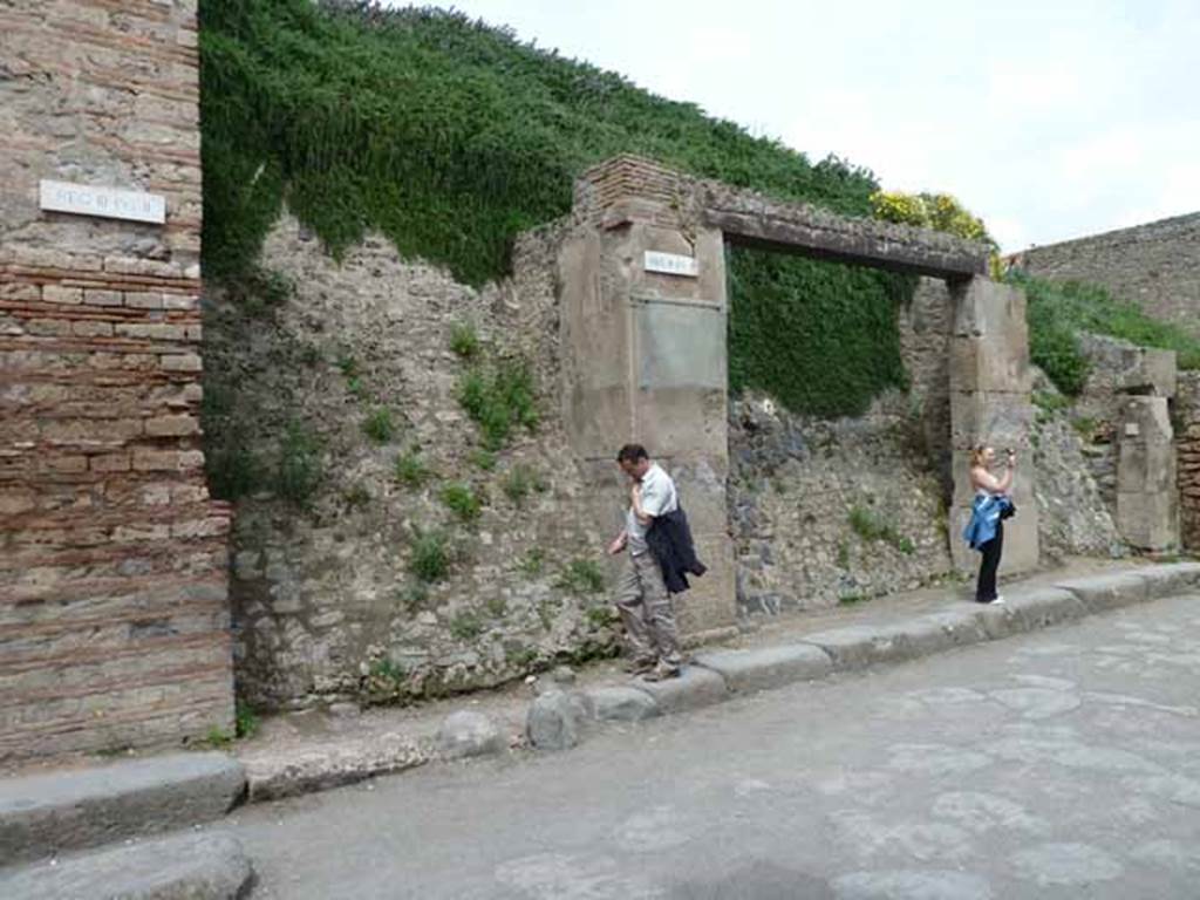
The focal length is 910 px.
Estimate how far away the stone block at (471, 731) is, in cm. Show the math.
Opposite edges: (436, 736), (506, 736)
Actual span ≈ 35.9 cm
Span in pixels = 506 - 436 = 70 px
Depth = focal length · actual span / span in pixels = 910 · 35.9 / 70 = 466.7 cm
